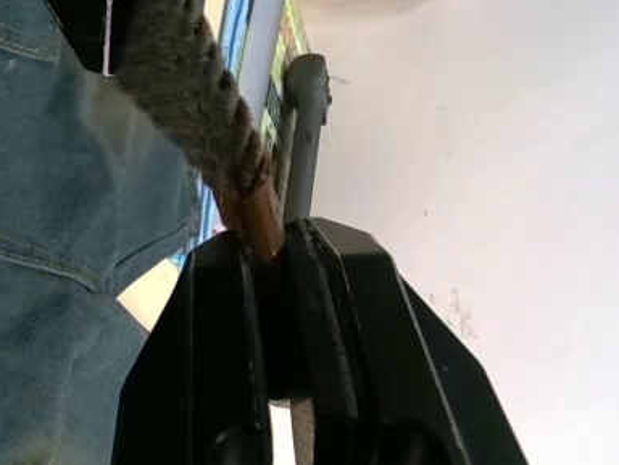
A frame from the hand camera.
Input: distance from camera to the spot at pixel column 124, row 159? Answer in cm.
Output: Estimated at 34 cm.
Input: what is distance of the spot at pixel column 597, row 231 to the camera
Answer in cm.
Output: Its depth is about 64 cm.
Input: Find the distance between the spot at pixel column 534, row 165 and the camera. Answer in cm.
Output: Approximately 66 cm.
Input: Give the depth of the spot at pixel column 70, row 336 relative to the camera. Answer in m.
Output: I'd estimate 0.29 m.
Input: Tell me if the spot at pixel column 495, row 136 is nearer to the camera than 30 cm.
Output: No
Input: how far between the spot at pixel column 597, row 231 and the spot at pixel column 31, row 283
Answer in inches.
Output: It's about 21 in.
